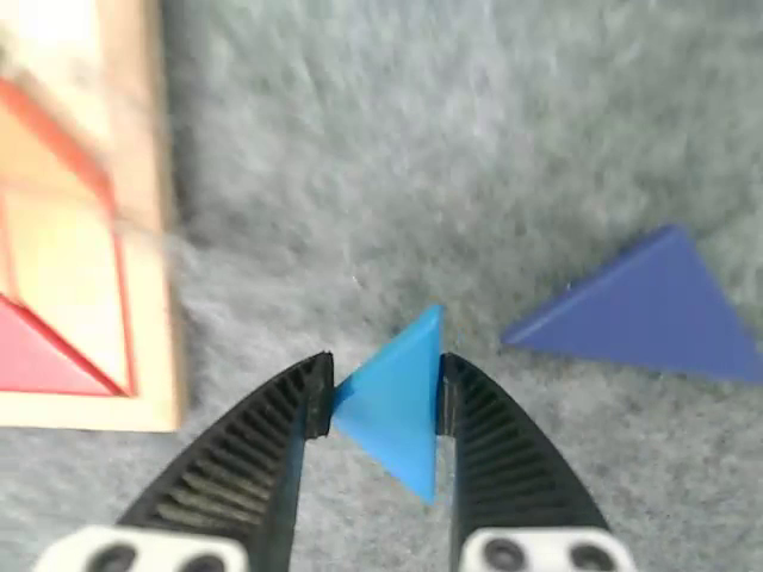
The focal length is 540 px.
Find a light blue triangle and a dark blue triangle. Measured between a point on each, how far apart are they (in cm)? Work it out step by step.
Light blue triangle: at (396, 411), depth ≈ 11.9 cm
Dark blue triangle: at (644, 312), depth ≈ 12.8 cm
Offset in the image plane ≈ 6.2 cm
Depth offset = 12.8 − 11.9 = 0.9 cm
Straight-line distance = √(offset in the image plane² + depth offset²) = √(6.2² + 0.9²) = 6.3 cm
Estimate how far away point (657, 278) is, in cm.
12.5
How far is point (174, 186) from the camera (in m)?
0.13
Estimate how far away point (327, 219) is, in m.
0.13
